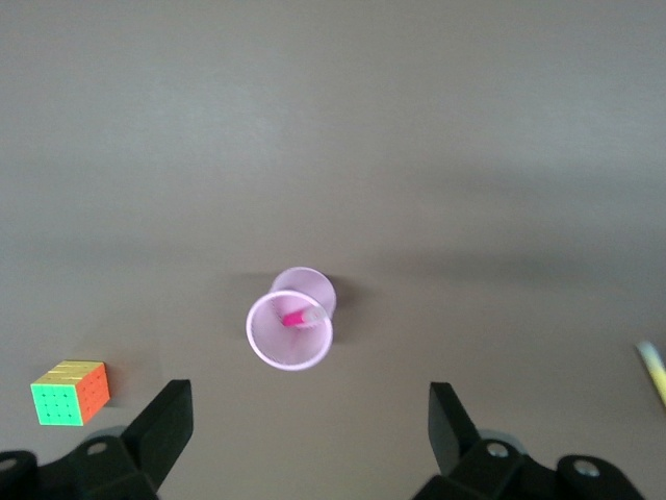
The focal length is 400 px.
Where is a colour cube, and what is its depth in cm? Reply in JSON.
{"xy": [69, 392], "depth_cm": 50.4}
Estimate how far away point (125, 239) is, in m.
0.51
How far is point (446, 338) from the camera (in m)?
0.51
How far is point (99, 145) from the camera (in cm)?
48.1
